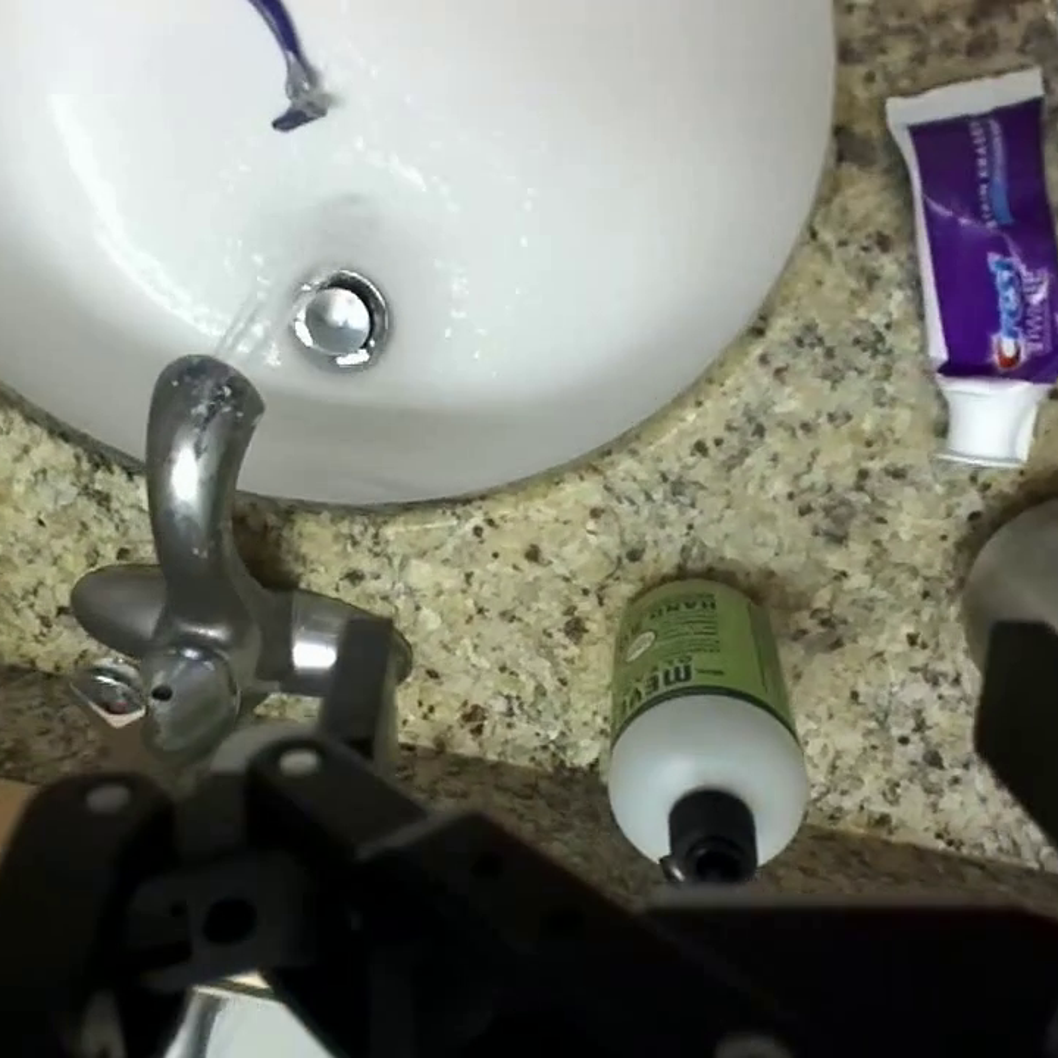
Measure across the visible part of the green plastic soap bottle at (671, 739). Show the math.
Actual span: about 6.6 cm
Endpoints: (602, 757), (791, 709)
Apparent span = sqrt((791 - 602)^2 + (757 - 709)^2) = 195 px
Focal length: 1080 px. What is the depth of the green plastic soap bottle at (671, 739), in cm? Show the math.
Depth = focal length * actual span / apparent span = 1080 * 6.6 / 195 = 36.6 cm
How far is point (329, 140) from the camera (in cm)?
53.6
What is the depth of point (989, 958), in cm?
9.0
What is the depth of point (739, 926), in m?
0.093
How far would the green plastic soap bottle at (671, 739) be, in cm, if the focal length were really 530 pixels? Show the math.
Depth = focal length * actual span / apparent span = 530 * 6.6 / 195 = 17.9 cm
